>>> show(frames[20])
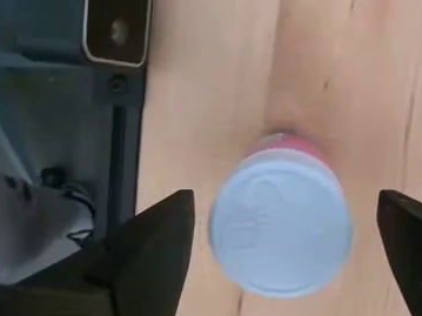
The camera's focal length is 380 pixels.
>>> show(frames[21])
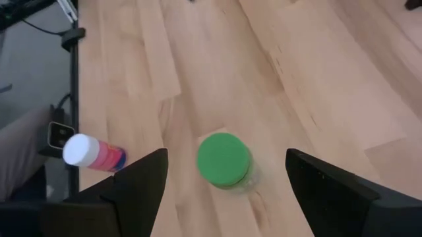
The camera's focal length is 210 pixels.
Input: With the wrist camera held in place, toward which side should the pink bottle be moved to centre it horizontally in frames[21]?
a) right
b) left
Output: a)
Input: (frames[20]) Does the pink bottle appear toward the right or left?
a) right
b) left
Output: a)
